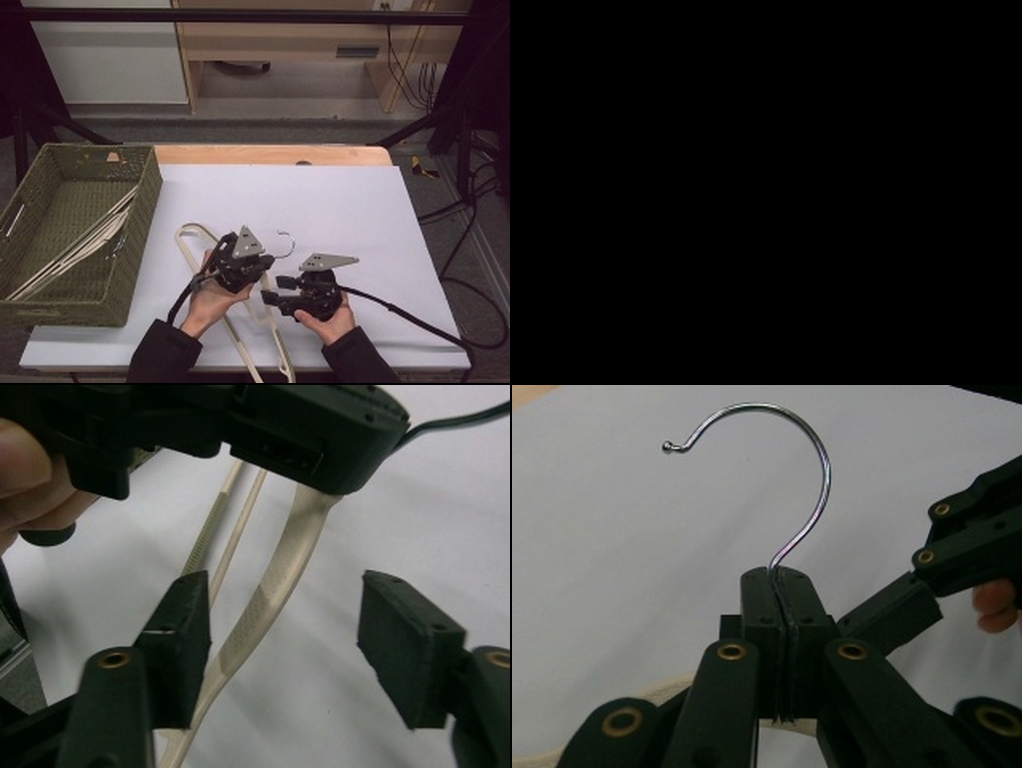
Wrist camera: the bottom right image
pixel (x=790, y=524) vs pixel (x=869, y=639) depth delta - 122 mm.
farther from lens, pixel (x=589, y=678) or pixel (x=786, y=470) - Pixel (x=786, y=470).
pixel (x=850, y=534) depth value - 238 mm.
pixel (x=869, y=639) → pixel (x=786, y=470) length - 186 mm.
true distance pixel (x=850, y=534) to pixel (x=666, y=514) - 127 mm.
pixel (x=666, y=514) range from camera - 239 mm.
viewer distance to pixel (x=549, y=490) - 246 mm.
